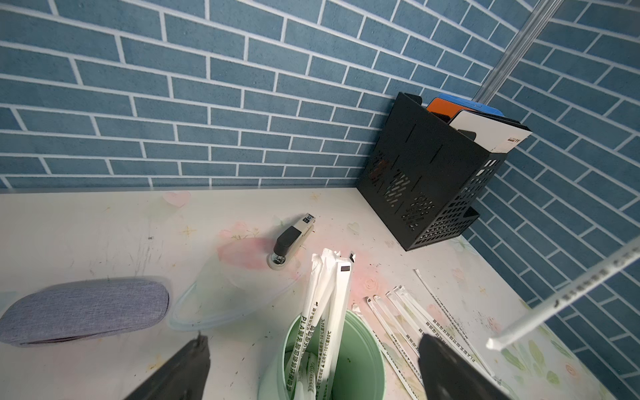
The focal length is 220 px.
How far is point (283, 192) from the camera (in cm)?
59.2
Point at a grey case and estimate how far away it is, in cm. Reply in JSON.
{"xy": [83, 311], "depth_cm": 27.8}
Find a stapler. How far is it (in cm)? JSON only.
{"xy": [292, 238], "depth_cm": 42.7}
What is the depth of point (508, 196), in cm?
67.2
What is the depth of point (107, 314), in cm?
28.5
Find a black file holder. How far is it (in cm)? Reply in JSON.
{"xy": [429, 179], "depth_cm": 51.1}
